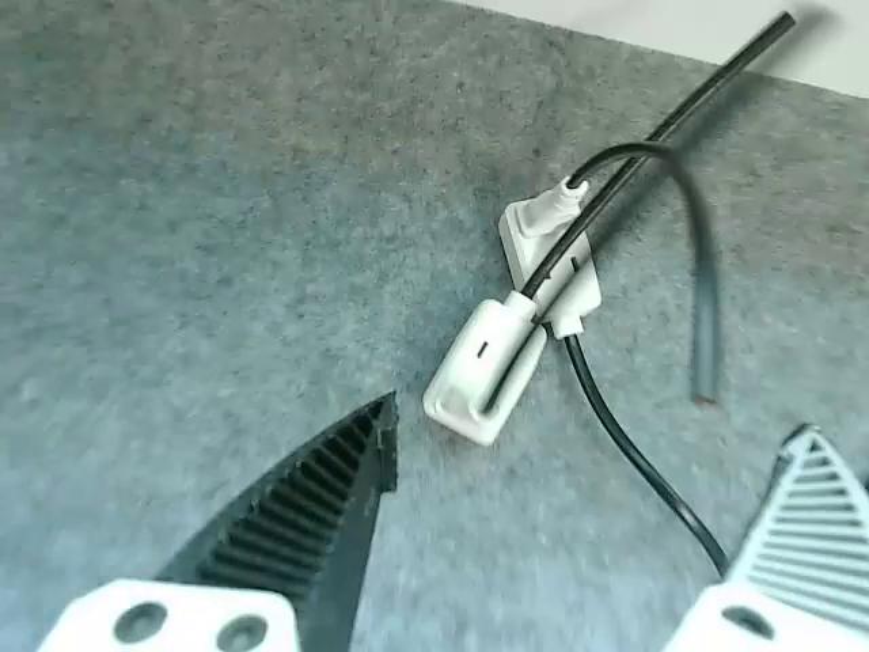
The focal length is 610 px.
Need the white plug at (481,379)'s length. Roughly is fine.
Around 58mm long.
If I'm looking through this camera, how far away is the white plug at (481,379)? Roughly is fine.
225mm from the camera.
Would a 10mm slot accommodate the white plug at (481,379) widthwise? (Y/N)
N
